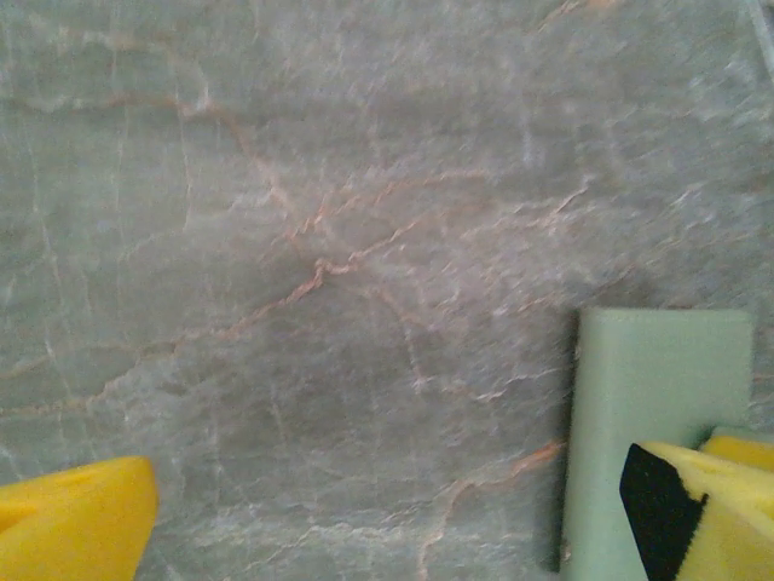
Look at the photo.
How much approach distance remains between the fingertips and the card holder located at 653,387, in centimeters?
7.1 cm
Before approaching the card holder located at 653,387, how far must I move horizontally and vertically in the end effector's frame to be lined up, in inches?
3.8 in right, 1.3 in down
